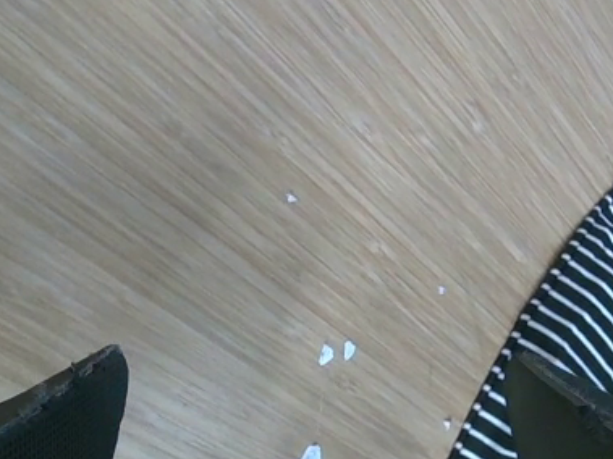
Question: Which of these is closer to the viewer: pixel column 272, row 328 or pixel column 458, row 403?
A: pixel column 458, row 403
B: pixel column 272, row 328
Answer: B

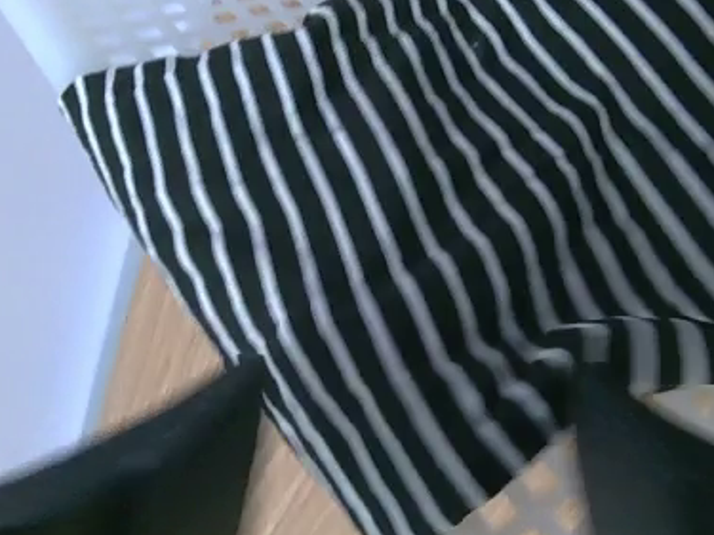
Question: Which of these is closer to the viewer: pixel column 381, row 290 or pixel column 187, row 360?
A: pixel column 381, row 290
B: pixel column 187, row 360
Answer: A

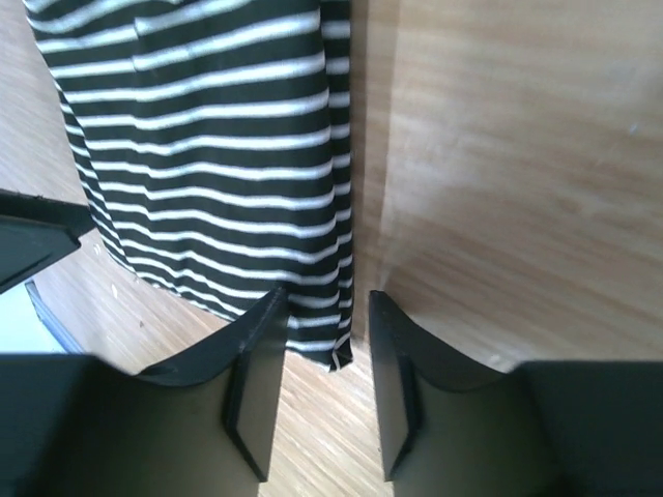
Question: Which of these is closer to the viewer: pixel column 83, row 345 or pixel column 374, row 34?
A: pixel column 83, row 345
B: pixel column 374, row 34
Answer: B

